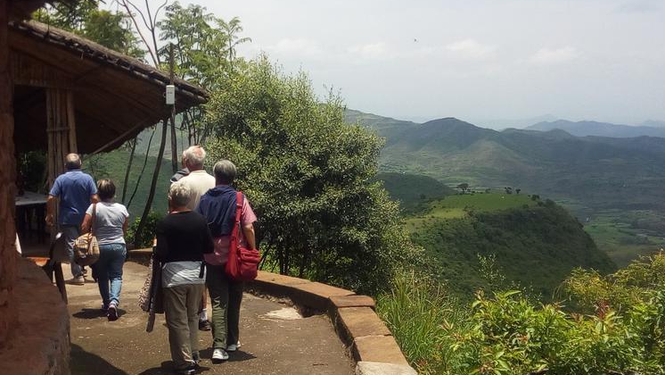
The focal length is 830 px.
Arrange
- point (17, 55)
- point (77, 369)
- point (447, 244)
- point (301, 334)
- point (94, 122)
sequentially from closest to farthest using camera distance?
point (77, 369), point (301, 334), point (17, 55), point (94, 122), point (447, 244)

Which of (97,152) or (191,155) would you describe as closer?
(191,155)

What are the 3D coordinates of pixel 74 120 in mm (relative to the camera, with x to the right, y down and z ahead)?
(-4449, -1165, 14121)

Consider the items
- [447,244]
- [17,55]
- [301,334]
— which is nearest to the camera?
[301,334]

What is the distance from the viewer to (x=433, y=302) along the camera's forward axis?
10.7 metres

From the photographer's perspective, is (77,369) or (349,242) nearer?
(77,369)

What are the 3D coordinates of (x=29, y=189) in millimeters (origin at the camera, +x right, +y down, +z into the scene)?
(-7274, 45, 19537)

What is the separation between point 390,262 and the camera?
17221 mm

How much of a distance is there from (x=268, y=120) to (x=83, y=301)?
314 inches

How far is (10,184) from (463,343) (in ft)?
9.98

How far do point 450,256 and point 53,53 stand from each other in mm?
27911

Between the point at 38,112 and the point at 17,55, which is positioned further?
the point at 38,112

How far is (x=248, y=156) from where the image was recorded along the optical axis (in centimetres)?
1649

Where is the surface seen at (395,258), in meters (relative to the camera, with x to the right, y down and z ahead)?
(1.30, 1.48, 17.37)

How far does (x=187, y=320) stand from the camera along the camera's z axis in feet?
22.6

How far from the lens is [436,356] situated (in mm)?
7946

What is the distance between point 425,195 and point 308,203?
173 feet

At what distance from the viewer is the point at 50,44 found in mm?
11449

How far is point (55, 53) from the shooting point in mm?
11865

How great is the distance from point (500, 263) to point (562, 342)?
36.3 m

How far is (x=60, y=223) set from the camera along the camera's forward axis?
9103 mm

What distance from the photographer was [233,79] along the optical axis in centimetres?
1881

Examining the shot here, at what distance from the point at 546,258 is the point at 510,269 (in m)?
4.92
